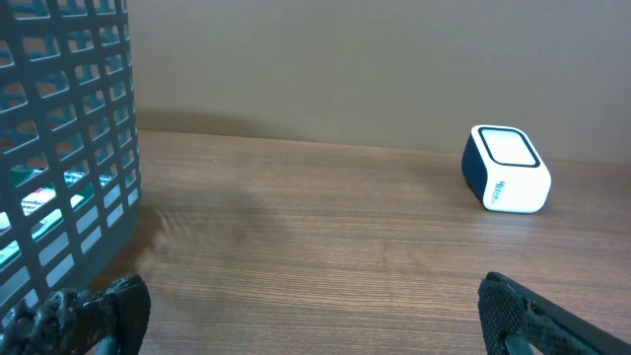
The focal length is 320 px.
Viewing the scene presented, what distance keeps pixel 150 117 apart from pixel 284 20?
0.33 m

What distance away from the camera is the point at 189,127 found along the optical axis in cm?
63.6

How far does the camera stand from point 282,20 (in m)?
0.53

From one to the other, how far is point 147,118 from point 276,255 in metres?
0.45

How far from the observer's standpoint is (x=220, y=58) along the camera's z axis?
1.862ft

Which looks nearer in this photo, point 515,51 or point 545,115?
point 515,51

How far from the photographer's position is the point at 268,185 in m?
0.48

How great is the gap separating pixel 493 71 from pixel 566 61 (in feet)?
0.39

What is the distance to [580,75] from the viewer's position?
1.800 ft

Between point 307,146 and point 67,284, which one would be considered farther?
point 307,146

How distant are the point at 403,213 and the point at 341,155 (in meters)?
0.19

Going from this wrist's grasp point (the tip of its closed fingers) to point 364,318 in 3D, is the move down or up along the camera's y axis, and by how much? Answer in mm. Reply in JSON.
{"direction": "down", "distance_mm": 93}

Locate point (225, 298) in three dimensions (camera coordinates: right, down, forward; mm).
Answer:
(-85, 112, 300)

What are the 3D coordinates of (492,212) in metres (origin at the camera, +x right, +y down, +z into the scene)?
(0.252, 0.048, 0.455)

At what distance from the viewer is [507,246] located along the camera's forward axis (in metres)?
0.39

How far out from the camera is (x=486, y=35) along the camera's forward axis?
52.6 cm

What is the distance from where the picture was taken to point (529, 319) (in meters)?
0.07

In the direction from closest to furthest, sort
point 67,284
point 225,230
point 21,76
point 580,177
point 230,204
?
point 21,76
point 67,284
point 225,230
point 230,204
point 580,177

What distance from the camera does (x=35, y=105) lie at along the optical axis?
0.655 ft

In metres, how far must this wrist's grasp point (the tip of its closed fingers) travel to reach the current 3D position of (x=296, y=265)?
0.25

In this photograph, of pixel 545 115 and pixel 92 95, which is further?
pixel 545 115

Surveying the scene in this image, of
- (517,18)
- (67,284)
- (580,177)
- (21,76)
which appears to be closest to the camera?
(21,76)

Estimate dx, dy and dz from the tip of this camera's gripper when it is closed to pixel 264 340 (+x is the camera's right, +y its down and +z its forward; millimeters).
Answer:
(-42, 102, 171)

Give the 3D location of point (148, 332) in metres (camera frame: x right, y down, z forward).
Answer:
(-0.140, 0.129, 0.265)

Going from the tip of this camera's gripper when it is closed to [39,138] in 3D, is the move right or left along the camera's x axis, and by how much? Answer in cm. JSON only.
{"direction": "left", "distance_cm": 17.8}

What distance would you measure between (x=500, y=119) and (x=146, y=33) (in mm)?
658

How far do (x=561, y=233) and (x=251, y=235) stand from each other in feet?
1.33
